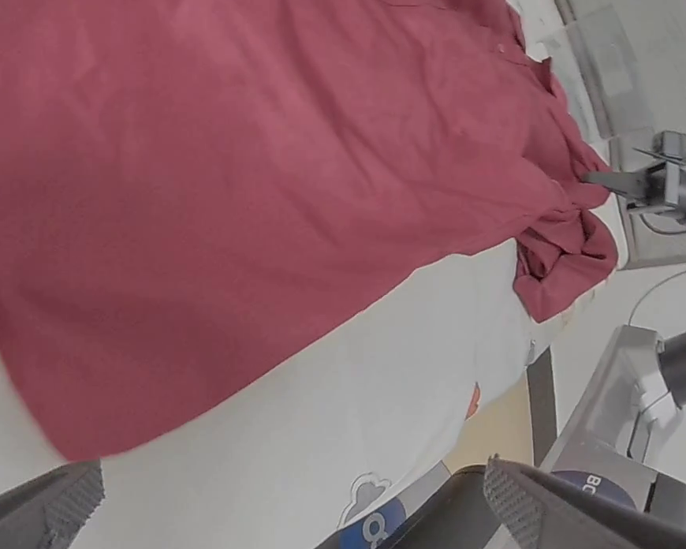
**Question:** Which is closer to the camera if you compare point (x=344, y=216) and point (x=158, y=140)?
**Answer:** point (x=158, y=140)

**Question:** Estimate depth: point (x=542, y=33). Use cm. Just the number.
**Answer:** 70.8

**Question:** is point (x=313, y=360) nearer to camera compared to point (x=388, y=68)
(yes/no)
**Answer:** yes

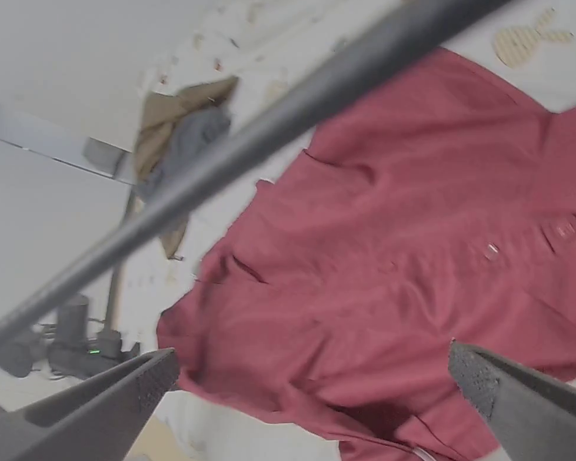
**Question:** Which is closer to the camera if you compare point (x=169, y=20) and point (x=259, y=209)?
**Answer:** point (x=259, y=209)

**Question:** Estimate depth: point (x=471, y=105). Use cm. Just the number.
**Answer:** 21.7

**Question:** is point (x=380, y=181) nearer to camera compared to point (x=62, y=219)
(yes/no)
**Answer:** yes

